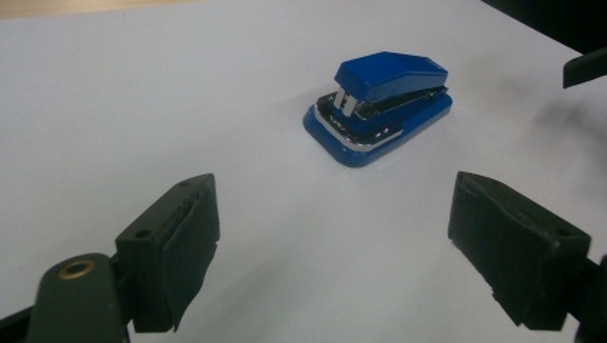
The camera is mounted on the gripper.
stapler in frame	Yes
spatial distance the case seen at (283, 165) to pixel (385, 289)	No case in view
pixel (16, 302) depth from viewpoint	11.9 cm
